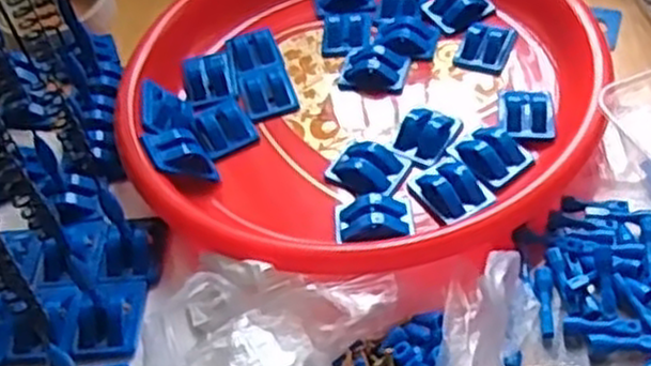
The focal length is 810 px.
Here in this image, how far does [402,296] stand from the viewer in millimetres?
409

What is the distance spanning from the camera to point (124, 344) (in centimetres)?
43.1

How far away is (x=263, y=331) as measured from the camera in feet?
1.288

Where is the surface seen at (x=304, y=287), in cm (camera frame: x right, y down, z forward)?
(-1.0, 5.2, 41.2)

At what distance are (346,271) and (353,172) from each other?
3.17 inches

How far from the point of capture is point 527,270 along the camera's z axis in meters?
0.419

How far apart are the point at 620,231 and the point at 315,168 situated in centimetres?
18.2

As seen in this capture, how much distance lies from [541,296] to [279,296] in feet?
0.433

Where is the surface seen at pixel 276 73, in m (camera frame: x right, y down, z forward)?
(-0.032, -0.073, 0.545)

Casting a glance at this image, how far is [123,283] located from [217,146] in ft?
0.353

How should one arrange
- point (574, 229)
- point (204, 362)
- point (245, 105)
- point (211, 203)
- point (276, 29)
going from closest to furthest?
point (204, 362) < point (574, 229) < point (211, 203) < point (245, 105) < point (276, 29)

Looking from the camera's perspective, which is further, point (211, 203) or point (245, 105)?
point (245, 105)

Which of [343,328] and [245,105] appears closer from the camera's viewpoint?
[343,328]

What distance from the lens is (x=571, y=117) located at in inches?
18.99

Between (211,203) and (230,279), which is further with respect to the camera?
(211,203)

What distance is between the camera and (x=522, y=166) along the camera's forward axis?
1.544 ft

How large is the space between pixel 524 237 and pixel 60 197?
272 mm

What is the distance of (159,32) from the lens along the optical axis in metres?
0.557

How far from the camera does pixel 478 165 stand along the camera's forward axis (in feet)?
1.556

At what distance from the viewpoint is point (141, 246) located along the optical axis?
1.519 ft

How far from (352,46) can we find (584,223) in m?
0.211

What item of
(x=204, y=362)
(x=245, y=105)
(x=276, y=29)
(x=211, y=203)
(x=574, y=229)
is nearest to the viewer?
(x=204, y=362)

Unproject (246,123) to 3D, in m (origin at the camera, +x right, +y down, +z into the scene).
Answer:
(-0.051, -0.038, 0.529)
